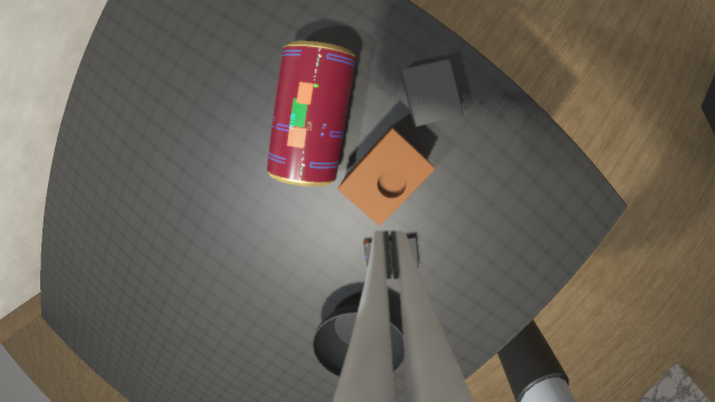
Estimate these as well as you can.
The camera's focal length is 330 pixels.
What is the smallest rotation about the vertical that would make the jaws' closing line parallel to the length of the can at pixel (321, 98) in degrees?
81°
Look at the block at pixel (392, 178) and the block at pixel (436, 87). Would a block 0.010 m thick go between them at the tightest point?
yes
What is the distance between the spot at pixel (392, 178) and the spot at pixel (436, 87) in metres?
0.090 m
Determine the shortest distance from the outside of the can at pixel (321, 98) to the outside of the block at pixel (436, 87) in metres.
0.041 m
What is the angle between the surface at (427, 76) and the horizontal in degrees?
0°
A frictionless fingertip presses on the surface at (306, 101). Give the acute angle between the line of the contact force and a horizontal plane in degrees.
85°
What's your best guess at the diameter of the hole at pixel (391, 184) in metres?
0.025 m
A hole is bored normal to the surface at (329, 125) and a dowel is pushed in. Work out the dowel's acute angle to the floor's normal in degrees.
45°
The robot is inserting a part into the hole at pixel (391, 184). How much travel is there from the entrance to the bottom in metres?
0.010 m
